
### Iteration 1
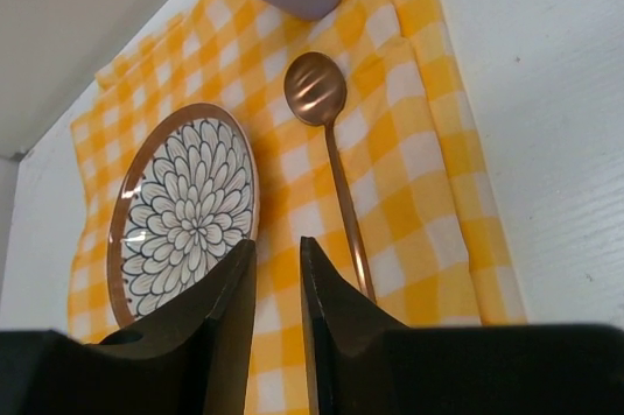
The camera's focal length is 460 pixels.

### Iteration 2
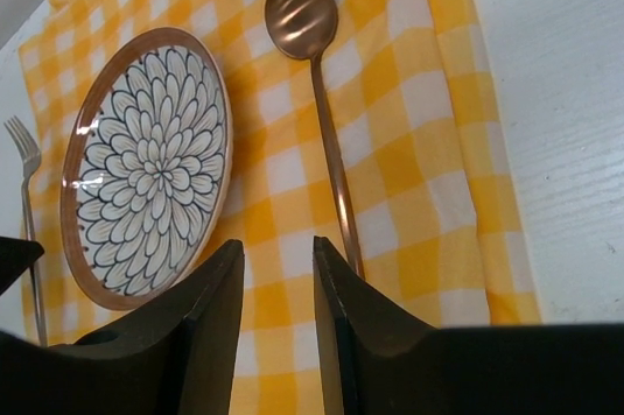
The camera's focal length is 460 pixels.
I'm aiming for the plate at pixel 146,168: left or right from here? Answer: Left.
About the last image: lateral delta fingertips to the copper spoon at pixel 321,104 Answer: Right by 0.022 meters.
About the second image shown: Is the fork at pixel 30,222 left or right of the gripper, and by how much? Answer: Left by 0.260 meters.
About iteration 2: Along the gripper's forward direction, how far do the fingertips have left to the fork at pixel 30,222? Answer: About 0.192 meters.
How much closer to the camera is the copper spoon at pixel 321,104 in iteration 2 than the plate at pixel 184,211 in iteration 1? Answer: 0.148 meters.
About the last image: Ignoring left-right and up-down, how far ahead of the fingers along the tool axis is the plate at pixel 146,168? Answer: About 0.168 meters.
